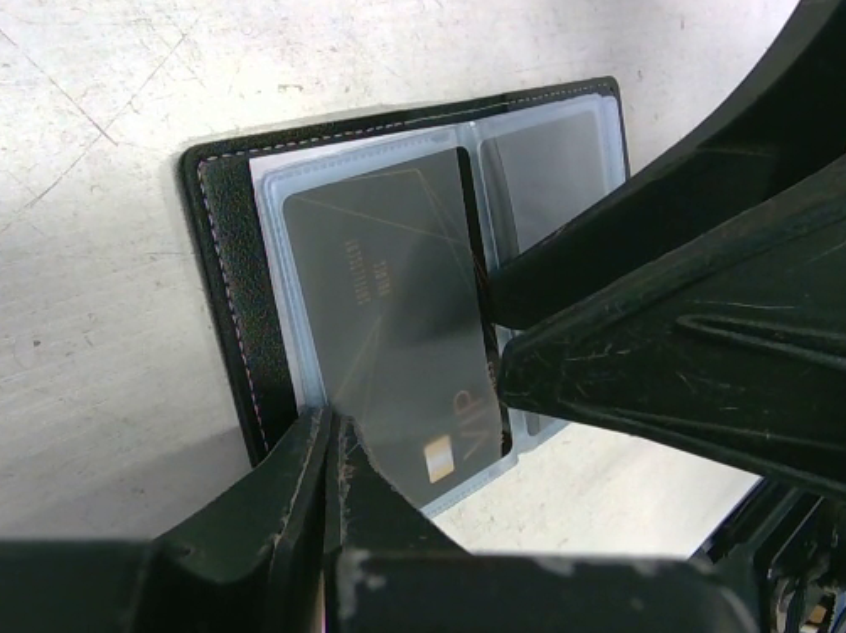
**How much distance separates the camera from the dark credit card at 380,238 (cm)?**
15.7 cm

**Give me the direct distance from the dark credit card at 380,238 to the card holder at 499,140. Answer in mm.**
51 mm

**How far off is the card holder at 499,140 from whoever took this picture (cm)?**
18.0 cm

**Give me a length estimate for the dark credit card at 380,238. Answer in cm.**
8.4 cm

